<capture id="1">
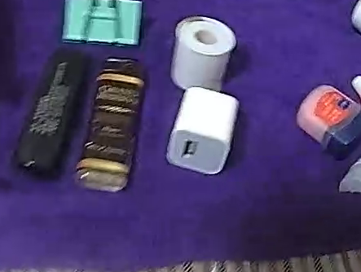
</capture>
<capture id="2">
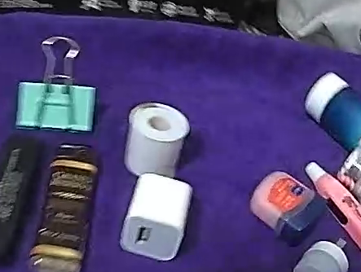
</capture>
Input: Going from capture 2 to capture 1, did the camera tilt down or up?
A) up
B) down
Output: B
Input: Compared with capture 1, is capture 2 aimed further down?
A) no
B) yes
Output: A
